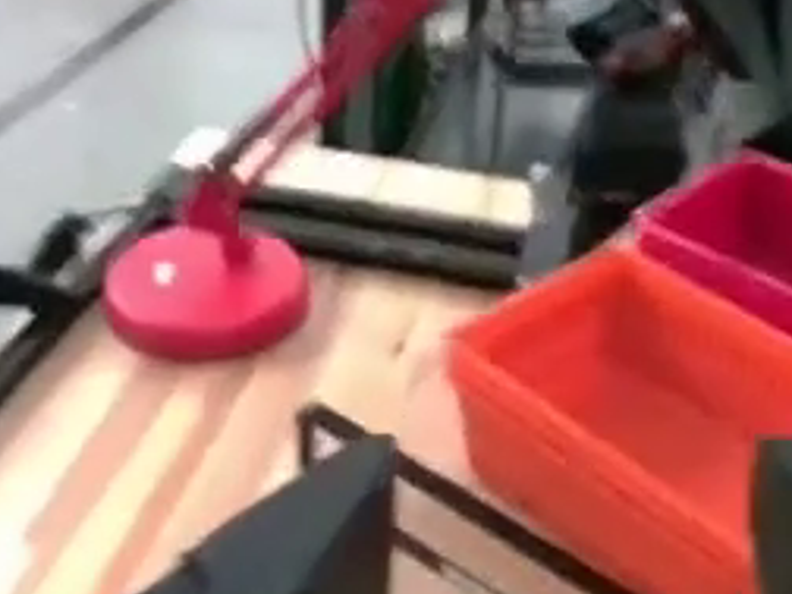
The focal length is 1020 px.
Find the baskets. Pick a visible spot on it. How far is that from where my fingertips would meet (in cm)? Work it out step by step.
Where the fingertips would meet: pixel (590, 487), depth ≈ 11.0 cm
Baskets: pixel (696, 416), depth ≈ 47.0 cm
Ahead = object depth − fingertip depth = 47.0 − 11.0 = 36.0 cm
Right of the fingertips ≈ 8.2 cm
Down from the fingertips ≈ 3.0 cm
Straight-line distance = √(ahead² + right² + down²) = √(36.0² + 8.2² + 3.0²) = 37.0 cm
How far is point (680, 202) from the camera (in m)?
0.527
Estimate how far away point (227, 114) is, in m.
2.965
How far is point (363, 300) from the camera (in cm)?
80.0
